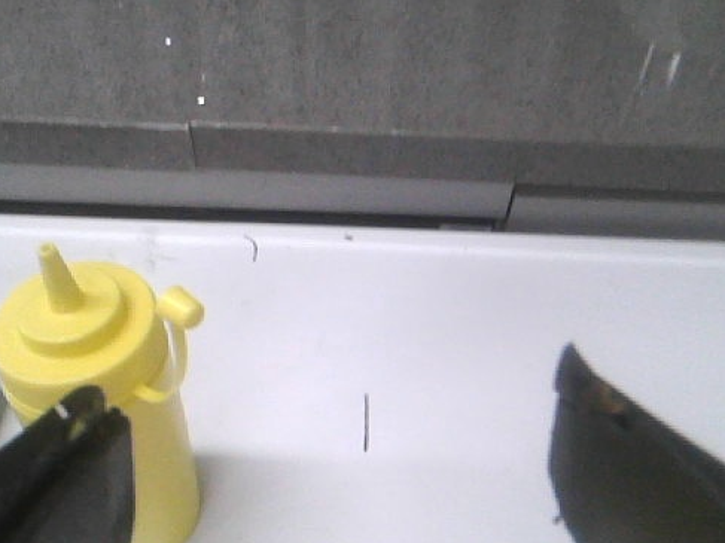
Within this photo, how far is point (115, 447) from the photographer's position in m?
0.11

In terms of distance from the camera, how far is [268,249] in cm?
52.4

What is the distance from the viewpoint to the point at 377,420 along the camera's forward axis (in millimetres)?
433

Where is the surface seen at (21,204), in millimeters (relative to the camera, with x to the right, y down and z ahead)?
(-254, -50, 534)

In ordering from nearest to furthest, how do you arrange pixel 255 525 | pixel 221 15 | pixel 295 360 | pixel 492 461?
pixel 255 525 < pixel 492 461 < pixel 295 360 < pixel 221 15

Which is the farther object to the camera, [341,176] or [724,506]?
[341,176]

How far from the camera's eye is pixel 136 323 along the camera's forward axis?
0.27 metres

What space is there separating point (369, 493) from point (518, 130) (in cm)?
24.7

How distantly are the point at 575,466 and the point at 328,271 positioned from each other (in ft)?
1.34

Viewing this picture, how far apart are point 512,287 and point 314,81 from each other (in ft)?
0.66

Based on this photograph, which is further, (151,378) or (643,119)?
(643,119)

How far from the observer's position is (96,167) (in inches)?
19.51

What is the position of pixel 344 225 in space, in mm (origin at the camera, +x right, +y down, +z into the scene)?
(-13, -35, 550)

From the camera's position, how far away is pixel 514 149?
0.48 metres

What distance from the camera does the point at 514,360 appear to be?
46.8 centimetres

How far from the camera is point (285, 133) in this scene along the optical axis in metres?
0.47

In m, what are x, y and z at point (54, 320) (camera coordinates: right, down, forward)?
(-0.108, 0.017, 0.254)

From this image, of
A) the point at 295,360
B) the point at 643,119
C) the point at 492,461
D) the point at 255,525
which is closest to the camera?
the point at 255,525

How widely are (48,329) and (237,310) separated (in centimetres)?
23.4

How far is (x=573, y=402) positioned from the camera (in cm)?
10.8

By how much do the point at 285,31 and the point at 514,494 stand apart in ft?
1.21

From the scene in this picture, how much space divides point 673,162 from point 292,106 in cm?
25.3

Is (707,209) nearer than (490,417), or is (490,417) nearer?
(490,417)
